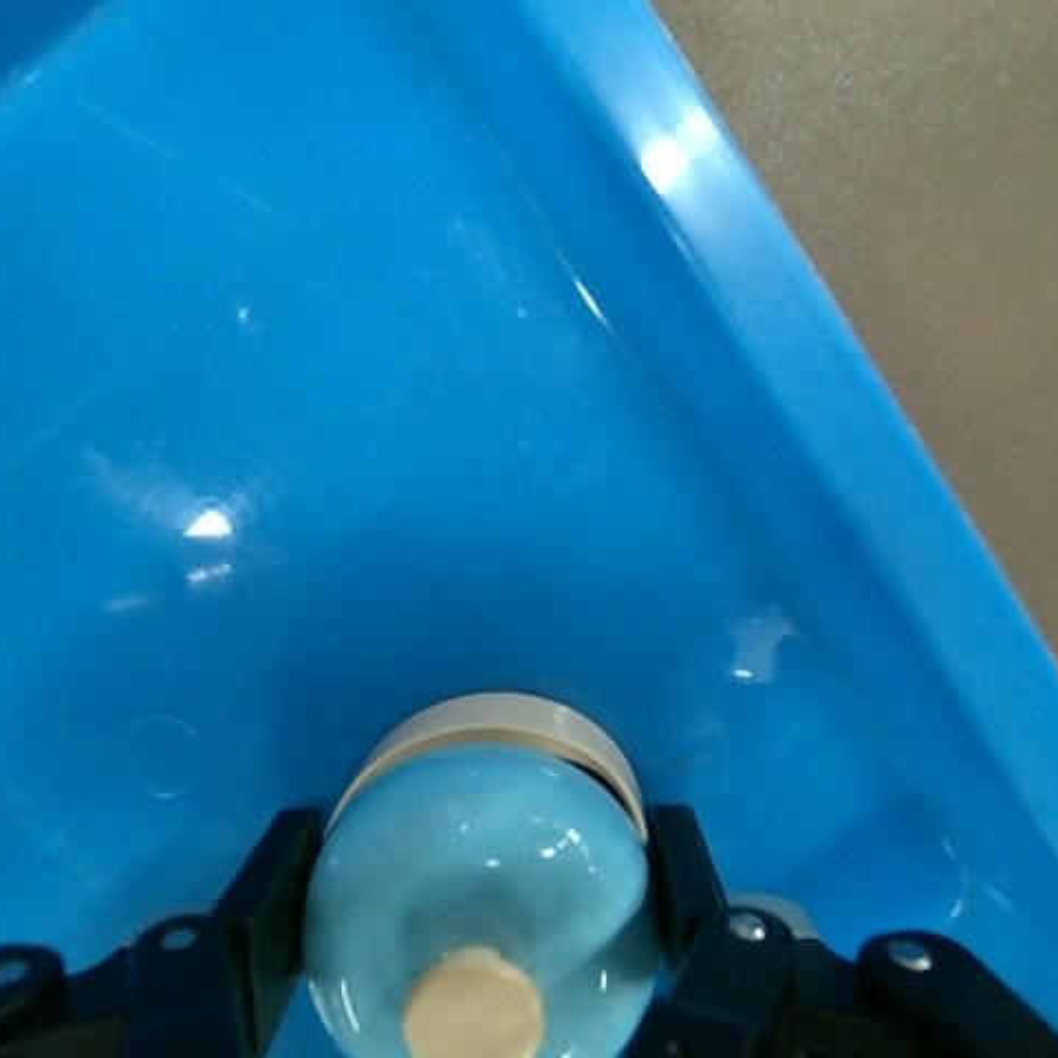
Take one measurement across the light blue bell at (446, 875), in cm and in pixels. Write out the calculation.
Real size ≈ 5.0 cm
Opposite edges: (314, 875), (649, 875)
Size in the image = 649 - 314 = 335 px
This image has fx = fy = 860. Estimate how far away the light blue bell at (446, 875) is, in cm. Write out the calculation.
Distance = focal length × real size / size in the image = 860 × 5.0 / 335 = 12.8 cm
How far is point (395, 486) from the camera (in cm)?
14.9
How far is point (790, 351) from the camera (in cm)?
11.6
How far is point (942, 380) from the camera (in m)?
0.15
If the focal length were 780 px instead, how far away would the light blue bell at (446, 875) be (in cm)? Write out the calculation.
Distance = focal length × real size / size in the image = 780 × 5.0 / 335 = 11.6 cm
